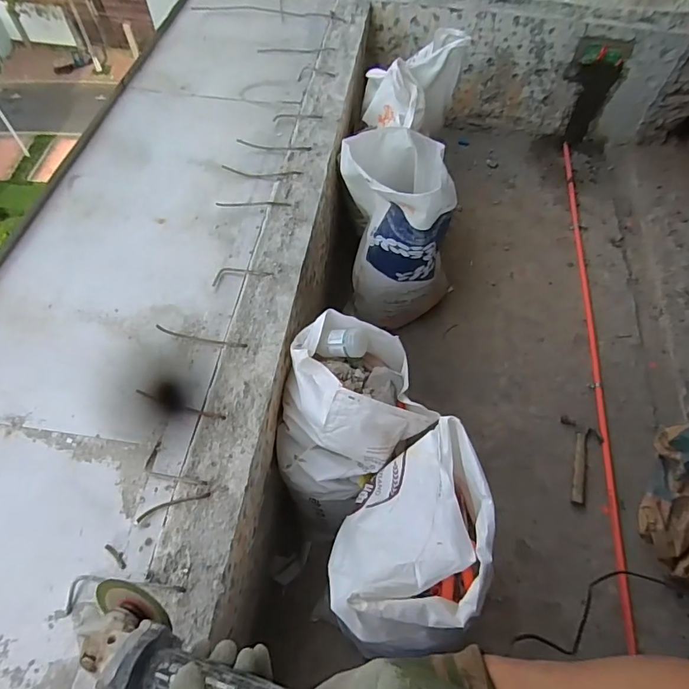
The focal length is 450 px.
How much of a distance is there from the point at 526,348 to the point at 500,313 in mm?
159

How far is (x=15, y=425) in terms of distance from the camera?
34.83 inches

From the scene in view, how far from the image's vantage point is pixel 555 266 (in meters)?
1.754

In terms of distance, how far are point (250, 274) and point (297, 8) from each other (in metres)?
1.268

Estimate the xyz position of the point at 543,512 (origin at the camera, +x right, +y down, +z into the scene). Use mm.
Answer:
(603, 506, 1362)

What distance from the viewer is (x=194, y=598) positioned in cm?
72.9

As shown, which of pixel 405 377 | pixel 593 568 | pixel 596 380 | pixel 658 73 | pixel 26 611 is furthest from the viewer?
pixel 658 73

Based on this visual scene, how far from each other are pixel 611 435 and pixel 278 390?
1.109 meters

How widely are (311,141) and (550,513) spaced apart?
131.8cm

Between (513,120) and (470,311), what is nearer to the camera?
(470,311)

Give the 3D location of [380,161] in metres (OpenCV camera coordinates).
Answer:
(0.098, -0.502, 1.233)

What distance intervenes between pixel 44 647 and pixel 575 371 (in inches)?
60.95

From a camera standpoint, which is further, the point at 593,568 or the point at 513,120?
the point at 513,120

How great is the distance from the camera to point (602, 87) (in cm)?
183.1

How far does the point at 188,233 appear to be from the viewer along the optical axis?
1151 millimetres

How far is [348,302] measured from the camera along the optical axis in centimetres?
160.2

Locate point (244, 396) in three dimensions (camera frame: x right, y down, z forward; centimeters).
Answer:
(-20.3, 10.6, 91.4)

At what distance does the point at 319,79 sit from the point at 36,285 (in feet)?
3.471

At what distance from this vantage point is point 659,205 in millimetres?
1861

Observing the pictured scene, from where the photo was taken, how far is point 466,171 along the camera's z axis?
81.09 inches

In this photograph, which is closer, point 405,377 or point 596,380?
point 405,377

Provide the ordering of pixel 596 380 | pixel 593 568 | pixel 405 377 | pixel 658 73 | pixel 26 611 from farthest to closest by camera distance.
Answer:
1. pixel 658 73
2. pixel 596 380
3. pixel 593 568
4. pixel 405 377
5. pixel 26 611

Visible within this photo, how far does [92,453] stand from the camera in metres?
0.862
